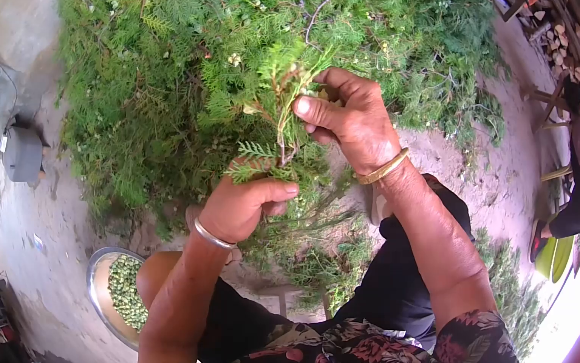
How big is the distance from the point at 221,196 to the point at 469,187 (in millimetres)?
890

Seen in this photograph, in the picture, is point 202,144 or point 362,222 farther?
point 362,222

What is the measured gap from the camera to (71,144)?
2.026ft

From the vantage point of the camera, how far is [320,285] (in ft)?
2.265

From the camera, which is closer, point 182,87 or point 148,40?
point 148,40

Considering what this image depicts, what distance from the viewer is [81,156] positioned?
696mm

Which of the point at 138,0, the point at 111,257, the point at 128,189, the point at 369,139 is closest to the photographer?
the point at 369,139

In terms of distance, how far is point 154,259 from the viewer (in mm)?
309

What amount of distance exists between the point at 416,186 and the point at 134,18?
60.8 centimetres

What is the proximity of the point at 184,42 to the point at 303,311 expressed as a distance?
34.14 inches

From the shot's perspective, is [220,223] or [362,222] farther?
[362,222]

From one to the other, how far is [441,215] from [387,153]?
0.098 m

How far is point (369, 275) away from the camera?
0.431 m

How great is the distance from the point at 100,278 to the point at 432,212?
3.340 ft

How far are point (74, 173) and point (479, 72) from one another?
1.918m

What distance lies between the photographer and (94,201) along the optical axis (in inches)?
26.45

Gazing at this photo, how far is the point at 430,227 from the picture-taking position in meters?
0.217

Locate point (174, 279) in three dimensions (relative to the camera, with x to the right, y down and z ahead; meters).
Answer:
(-0.134, 0.121, 0.237)

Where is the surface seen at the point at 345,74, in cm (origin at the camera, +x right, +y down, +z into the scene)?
(5.6, -10.3, 20.7)

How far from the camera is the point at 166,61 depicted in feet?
1.434

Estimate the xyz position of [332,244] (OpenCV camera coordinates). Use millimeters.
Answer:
(134, 201, 710)

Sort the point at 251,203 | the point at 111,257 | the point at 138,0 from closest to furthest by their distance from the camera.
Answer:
the point at 251,203 < the point at 138,0 < the point at 111,257

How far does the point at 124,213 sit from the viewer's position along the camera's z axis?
0.736 m
